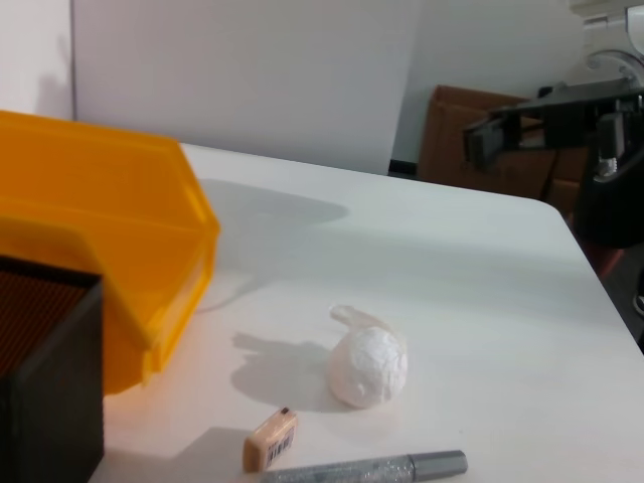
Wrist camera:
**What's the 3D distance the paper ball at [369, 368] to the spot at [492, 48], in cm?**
253.1 centimeters

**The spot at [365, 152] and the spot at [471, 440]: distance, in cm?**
47.0 centimeters

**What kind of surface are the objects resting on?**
A white tabletop

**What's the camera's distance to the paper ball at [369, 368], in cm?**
36.3 centimeters

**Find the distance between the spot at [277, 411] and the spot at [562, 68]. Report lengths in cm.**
265.7 centimeters

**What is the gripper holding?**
Nothing

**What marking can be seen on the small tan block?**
It has a barcode-like pattern of dark lines on its side.

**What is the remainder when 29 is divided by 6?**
The remainder is 5.

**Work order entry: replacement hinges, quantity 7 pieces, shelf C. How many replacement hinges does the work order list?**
The work order lists 7 pieces.

